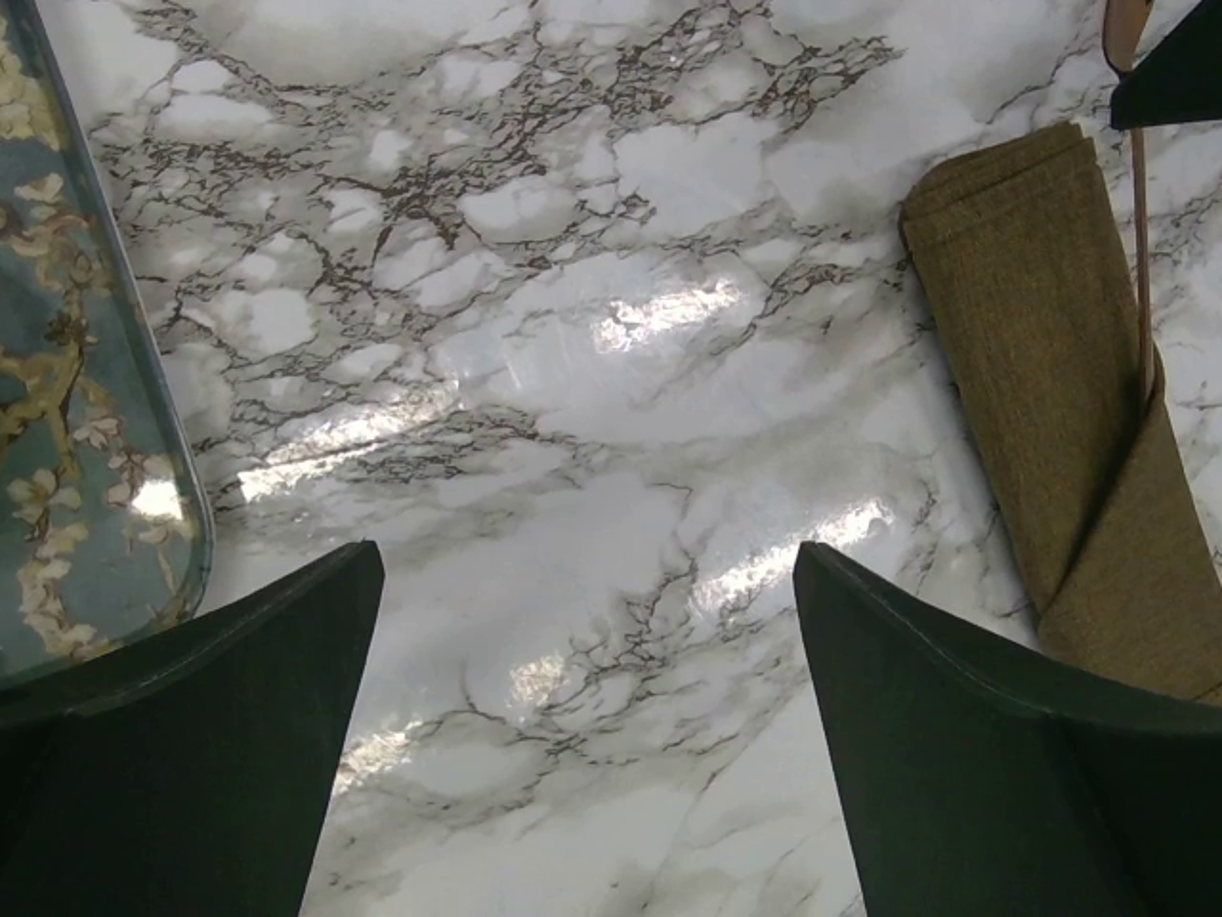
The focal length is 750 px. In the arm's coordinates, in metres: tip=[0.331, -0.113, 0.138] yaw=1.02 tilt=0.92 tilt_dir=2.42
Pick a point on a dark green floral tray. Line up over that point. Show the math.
Dark green floral tray: at (104, 511)
Where the gripper would land: (528, 530)
Offset right in the image ≈ -0.135 m
Offset up in the image ≈ 0.008 m
Image right, in the arm's axes = (cos(yaw), sin(yaw)) = (cos(1.02), sin(1.02)) = (0.523, 0.852)
Image up, in the arm's axes = (-sin(yaw), cos(yaw)) = (-0.852, 0.523)
Move = offset right * image right + offset up * image up = -0.135 * (0.523, 0.852) + 0.008 * (-0.852, 0.523) = (-0.077, -0.111) m
Target = tip + move = (0.331, -0.113) + (-0.077, -0.111) = (0.254, -0.224) m
Length of the move = sqrt((-0.077)^2 + (-0.111)^2) = 0.135 m
Lined up before moving (within 0.02 m)? 0.135 >= 0.02, so no
